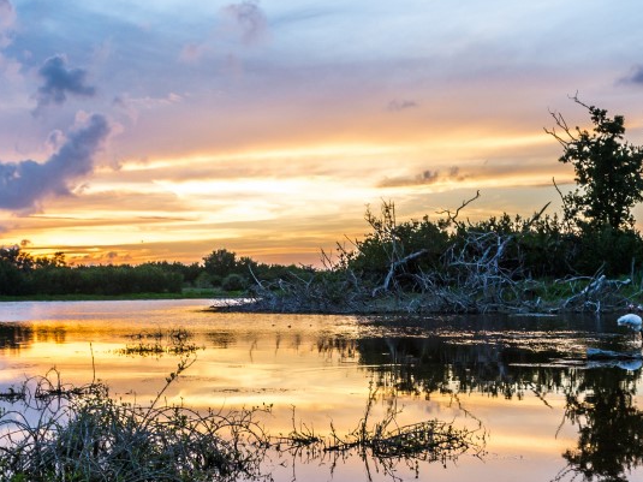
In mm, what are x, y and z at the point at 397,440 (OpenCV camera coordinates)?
(938, 2474, 10515)

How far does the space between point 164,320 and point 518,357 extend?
82.5ft

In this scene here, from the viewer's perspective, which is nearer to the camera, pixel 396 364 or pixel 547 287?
pixel 396 364

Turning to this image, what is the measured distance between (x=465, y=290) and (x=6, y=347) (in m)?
22.3

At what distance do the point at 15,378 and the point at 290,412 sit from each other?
8.10m

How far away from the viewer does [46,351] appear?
26032 mm

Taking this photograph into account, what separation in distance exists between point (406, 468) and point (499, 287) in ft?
108

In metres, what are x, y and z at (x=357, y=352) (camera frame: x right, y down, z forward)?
(0.97, 3.02, 23.03)

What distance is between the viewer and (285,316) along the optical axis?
4289cm

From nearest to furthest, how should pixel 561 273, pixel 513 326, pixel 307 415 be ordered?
pixel 307 415
pixel 513 326
pixel 561 273

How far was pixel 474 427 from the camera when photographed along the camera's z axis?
465 inches

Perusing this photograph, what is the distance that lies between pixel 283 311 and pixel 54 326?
12184 mm

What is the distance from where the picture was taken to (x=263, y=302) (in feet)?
158

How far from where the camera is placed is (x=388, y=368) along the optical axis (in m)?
19.1

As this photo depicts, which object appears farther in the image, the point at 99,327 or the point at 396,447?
the point at 99,327

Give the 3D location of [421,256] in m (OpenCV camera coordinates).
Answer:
(5.50, 0.88, 47.33)

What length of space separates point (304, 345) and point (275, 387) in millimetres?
9426

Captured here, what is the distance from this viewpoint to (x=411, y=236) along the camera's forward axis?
4717 centimetres

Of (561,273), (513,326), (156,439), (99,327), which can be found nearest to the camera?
(156,439)

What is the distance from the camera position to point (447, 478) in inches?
353

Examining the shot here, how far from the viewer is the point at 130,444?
8815 mm

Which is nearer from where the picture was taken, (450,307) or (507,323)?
(507,323)

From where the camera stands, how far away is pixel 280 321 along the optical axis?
38.7 metres
